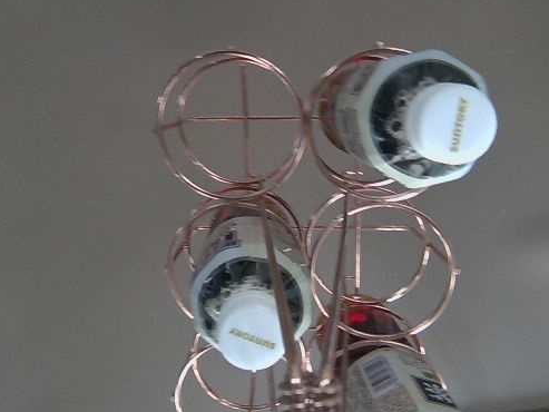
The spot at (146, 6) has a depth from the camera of 55.9 cm.
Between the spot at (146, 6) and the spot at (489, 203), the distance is 43.8 cm.
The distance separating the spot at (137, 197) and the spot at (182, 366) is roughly 20.7 cm.
